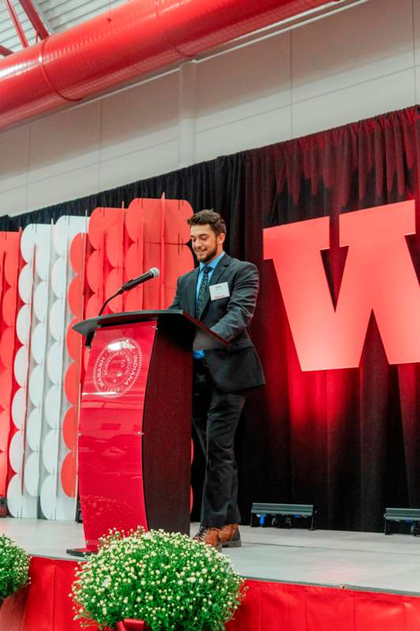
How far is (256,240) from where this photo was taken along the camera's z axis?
4992 mm

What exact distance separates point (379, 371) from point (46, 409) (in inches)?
83.4

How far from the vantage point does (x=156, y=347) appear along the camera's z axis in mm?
2430

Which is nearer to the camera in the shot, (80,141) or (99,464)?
(99,464)

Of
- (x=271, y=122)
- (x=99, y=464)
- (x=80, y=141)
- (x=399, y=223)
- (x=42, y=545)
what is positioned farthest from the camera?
(x=80, y=141)

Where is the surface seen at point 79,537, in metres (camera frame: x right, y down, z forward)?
(-0.59, 1.01, 3.44)

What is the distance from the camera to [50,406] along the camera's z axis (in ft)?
16.0

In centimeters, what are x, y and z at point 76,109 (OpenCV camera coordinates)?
(-115, -179, 657)

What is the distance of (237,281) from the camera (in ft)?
9.77

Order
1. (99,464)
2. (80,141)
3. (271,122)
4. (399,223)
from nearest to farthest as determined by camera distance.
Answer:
(99,464) → (399,223) → (271,122) → (80,141)

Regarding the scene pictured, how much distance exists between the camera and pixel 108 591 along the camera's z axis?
185 cm

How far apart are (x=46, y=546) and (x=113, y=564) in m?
1.15

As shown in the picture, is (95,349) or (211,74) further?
(211,74)

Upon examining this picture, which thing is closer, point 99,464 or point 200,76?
point 99,464

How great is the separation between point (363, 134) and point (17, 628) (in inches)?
133

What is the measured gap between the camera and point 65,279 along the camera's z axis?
16.4ft

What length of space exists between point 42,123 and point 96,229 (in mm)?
2473

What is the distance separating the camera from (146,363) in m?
2.40

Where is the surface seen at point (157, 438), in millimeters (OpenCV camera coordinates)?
(-167, 394, 2416)

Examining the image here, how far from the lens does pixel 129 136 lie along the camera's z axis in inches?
244

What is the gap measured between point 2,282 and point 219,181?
170cm

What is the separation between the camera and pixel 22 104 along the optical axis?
5621mm

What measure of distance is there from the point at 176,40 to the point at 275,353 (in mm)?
2065
